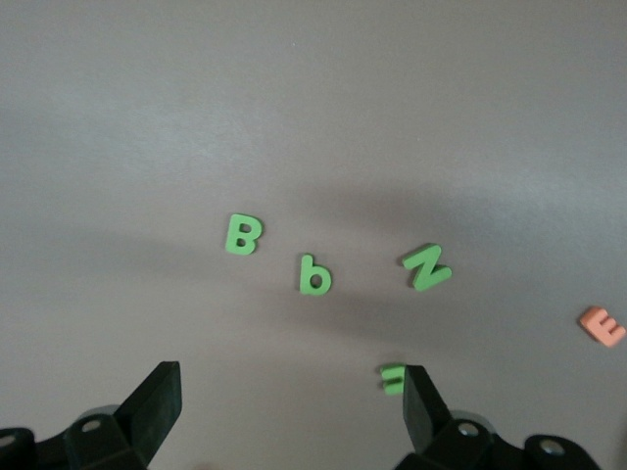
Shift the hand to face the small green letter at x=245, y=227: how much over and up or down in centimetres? left: 4.7, up: 5.9
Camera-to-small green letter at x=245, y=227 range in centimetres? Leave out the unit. 30.3
